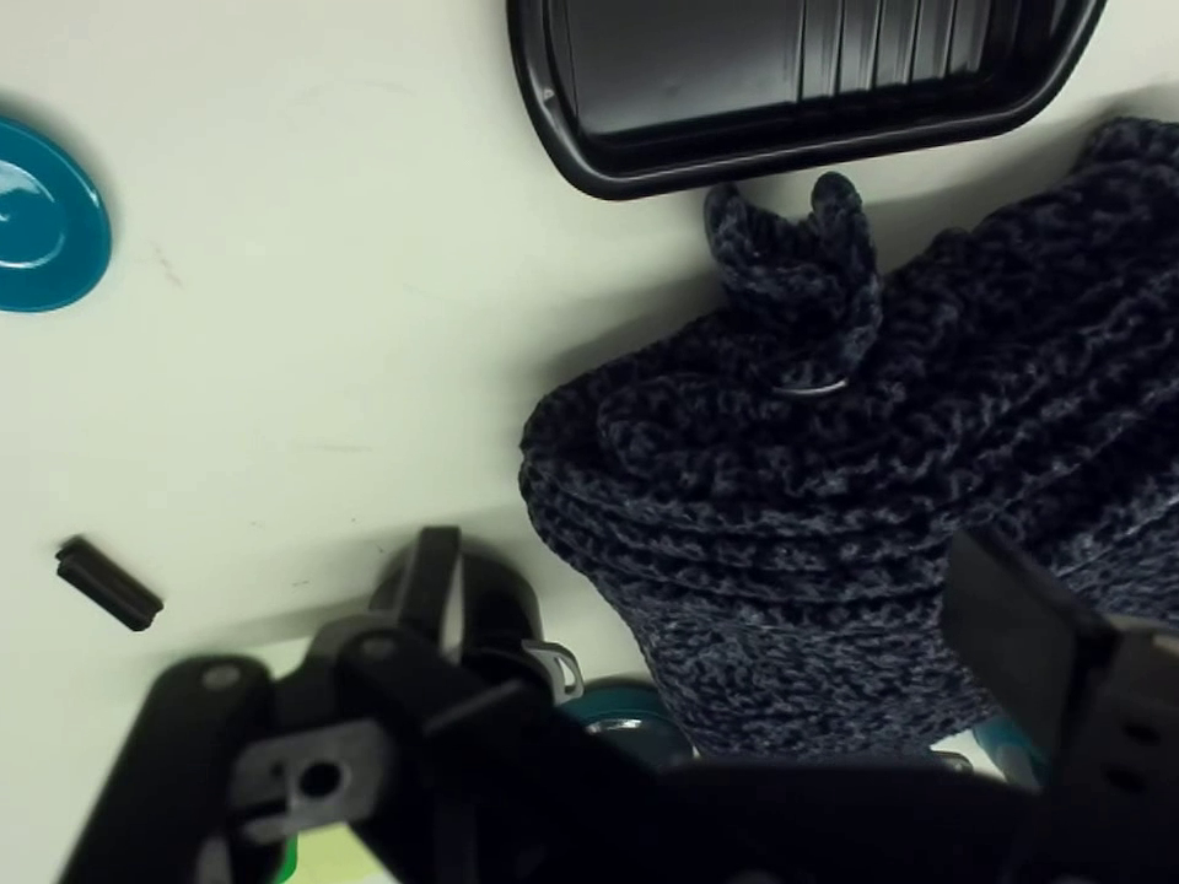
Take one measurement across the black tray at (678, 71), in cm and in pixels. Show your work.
True size: about 23.9 cm
Opposite edges: (523, 100), (1050, 100)
Size in the image = 1050 - 523 = 527 px
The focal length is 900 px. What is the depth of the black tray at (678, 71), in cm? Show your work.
Distance = focal length * true size / size in the image = 900 * 23.9 / 527 = 40.8 cm
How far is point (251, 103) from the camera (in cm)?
40.5
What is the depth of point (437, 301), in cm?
47.0
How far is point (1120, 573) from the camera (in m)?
0.413
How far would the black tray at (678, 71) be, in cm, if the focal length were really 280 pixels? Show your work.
Distance = focal length * true size / size in the image = 280 * 23.9 / 527 = 12.7 cm
